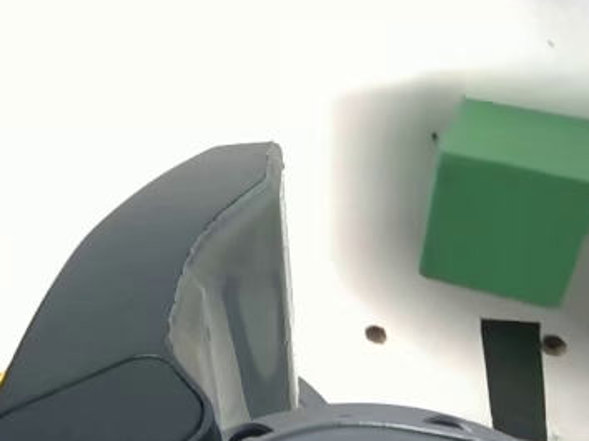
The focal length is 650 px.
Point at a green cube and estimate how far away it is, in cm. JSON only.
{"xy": [518, 190], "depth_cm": 16.1}
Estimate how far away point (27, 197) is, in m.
0.293
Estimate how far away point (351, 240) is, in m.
0.237
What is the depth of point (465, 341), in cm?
24.0
